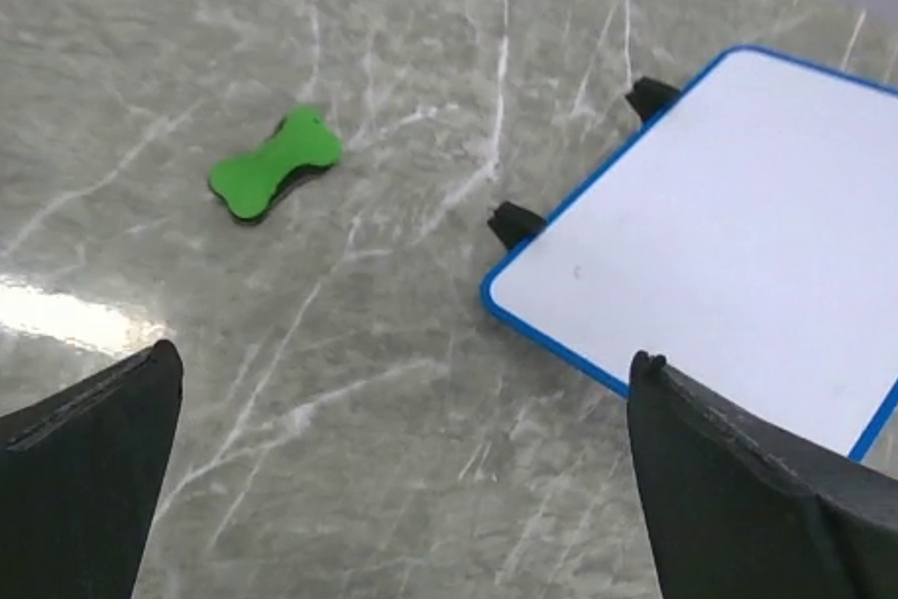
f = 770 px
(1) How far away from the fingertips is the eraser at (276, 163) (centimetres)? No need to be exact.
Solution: 29 cm.
